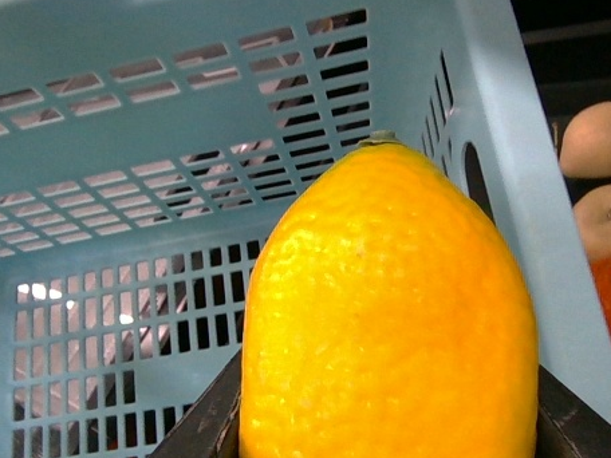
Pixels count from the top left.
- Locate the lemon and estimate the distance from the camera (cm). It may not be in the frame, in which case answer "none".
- (386, 320), 7.0 centimeters
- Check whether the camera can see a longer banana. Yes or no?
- no
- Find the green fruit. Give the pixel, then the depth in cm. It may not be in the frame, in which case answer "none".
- none
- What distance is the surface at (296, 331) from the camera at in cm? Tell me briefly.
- Its depth is about 7.3 centimeters.
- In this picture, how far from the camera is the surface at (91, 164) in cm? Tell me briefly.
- Around 28.5 centimeters.
